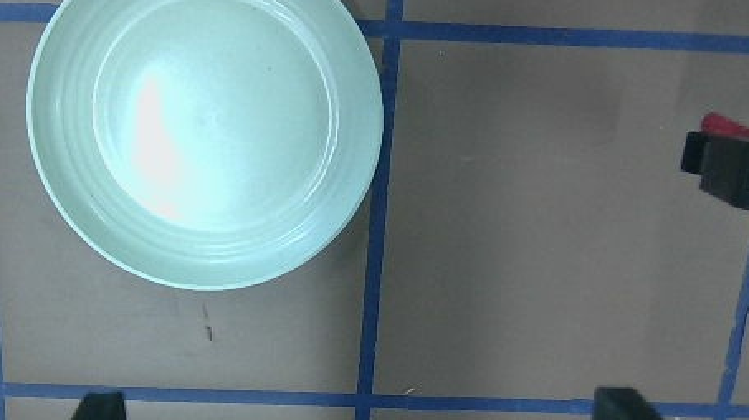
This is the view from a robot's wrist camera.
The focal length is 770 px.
Aiming the tool tip at the plate at pixel (207, 90) without moving forward requires 7.3cm left and 5.2cm up.
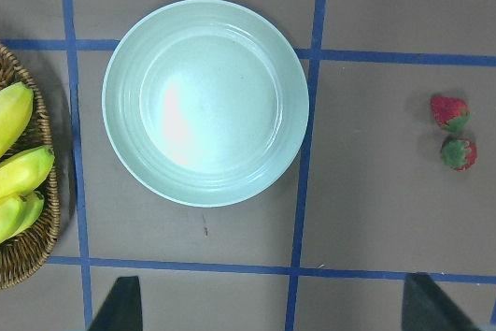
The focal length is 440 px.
Aiming the tool tip at the small red strawberry at pixel (451, 109) without moving forward requires 18.1cm right and 4.9cm up.
